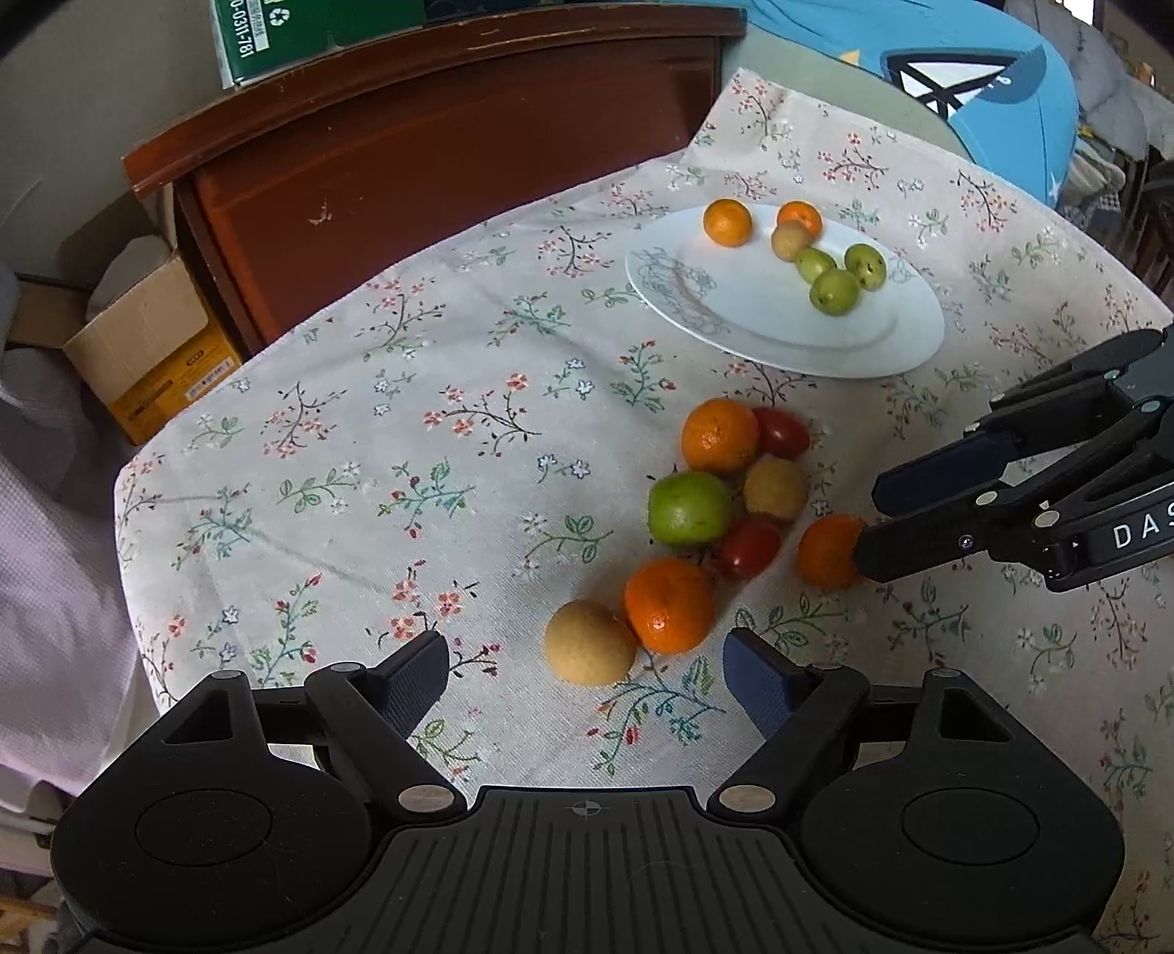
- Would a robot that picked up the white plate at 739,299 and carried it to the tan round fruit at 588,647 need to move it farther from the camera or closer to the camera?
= closer
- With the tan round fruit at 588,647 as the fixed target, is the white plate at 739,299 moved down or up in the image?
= down
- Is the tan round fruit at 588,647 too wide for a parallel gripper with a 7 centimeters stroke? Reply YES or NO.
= NO
